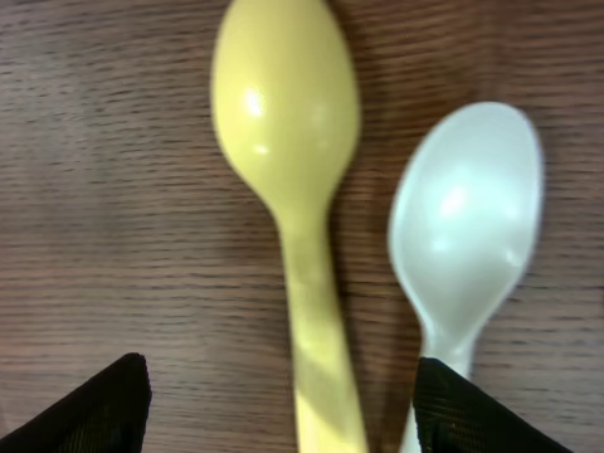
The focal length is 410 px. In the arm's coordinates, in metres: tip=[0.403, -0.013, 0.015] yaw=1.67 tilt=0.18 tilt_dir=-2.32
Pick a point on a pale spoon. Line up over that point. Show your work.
Pale spoon: at (467, 201)
Spot straight below the gripper: (289, 327)
Gap right in the image ≈ 0.041 m
Gap up in the image ≈ 0.039 m
Image right, in the arm's axes = (cos(yaw), sin(yaw)) = (cos(1.67), sin(1.67)) = (-0.099, 0.995)
Image up, in the arm's axes = (-sin(yaw), cos(yaw)) = (-0.995, -0.099)
Move = gap right · image right + gap up · image up = 0.041 · (-0.099, 0.995) + 0.039 · (-0.995, -0.099) = (-0.043, 0.037) m
New position = tip + move = (0.403, -0.013) + (-0.043, 0.037) = (0.360, 0.024) m
Length of the move = √((-0.043)² + 0.037²) = 0.057 m
Lined up to begin with (within 0.02 m)? 0.057 ≥ 0.02, so no
